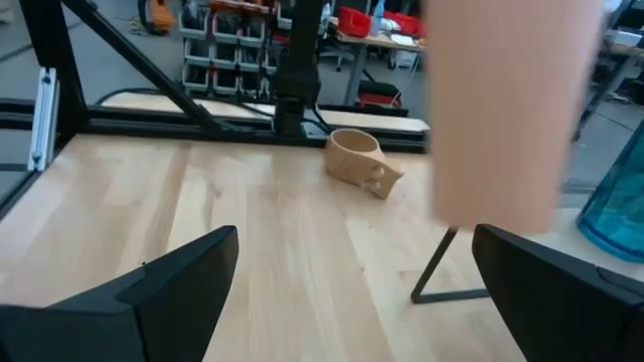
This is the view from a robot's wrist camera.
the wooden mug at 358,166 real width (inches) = 3.6
